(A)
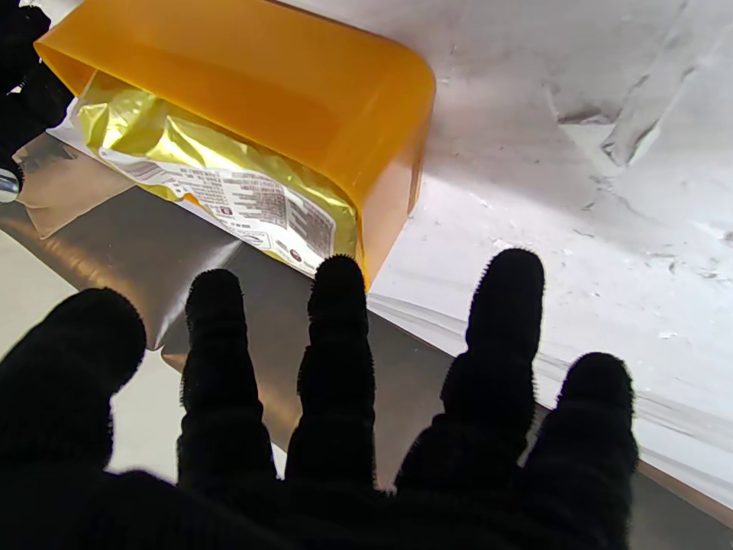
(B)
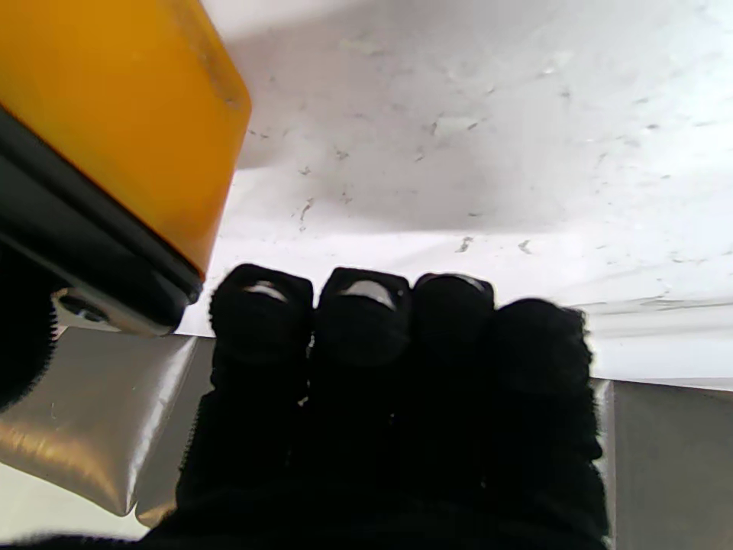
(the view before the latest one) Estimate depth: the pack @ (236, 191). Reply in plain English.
The pack @ (236, 191) sits about 6.3 inches away.
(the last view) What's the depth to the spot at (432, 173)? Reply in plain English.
It's roughly 5.8 inches from the lens.
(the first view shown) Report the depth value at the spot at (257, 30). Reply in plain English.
The camera is 5.9 inches from the spot at (257, 30).
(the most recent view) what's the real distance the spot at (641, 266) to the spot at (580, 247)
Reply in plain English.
Looks like 1.2 inches.
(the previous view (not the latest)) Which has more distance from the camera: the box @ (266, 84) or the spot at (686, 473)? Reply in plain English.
The spot at (686, 473) sits farther back.
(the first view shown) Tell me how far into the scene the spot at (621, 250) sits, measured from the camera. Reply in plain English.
7.3 inches from the camera.
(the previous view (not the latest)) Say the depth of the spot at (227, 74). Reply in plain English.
5.6 inches, roughly.
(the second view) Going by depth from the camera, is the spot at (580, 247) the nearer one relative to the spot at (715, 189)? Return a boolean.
false
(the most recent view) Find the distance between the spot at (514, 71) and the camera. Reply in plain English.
4.3 inches or so.
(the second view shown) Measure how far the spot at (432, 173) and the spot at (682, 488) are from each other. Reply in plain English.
Around 11.7 inches.
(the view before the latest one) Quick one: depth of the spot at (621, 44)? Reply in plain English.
Around 4.6 inches.
